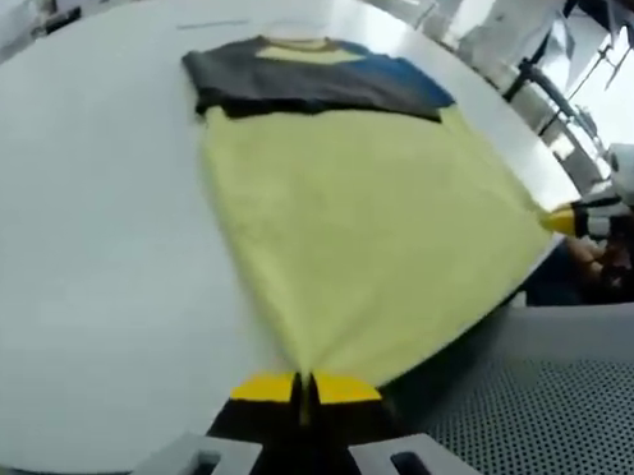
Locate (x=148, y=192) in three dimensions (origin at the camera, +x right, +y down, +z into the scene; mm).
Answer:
(-113, -33, 157)

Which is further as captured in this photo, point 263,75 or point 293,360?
point 263,75

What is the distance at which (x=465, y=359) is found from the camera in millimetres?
155

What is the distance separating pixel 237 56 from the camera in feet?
0.89

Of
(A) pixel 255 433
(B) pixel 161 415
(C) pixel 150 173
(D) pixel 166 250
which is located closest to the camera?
(A) pixel 255 433

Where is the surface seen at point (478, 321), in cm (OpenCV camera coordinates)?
(11.9, 5.8, 16.5)

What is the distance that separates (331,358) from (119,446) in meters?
0.13

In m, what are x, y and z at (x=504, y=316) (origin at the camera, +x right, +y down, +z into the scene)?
(0.156, 0.061, 0.179)

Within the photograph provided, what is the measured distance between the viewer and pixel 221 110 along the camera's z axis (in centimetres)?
20.9

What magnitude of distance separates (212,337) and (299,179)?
4.72 inches

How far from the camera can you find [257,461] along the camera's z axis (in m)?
0.05

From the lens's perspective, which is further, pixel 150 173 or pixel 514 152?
pixel 514 152

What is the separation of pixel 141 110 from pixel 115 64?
17.6 cm

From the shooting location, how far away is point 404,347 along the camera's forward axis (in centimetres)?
13.9

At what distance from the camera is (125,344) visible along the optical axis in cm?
10.9

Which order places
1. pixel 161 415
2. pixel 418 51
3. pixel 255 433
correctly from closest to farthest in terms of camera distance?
1. pixel 255 433
2. pixel 161 415
3. pixel 418 51

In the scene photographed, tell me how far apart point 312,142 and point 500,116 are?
47.0 cm

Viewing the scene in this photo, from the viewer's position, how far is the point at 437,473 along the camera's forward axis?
1.63 inches

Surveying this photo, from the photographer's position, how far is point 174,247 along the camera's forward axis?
0.14 meters

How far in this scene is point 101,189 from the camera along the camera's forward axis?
0.15 m

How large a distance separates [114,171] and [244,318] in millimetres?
150

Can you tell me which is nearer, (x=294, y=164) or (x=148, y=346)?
(x=148, y=346)

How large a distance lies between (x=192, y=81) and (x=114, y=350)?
262 mm
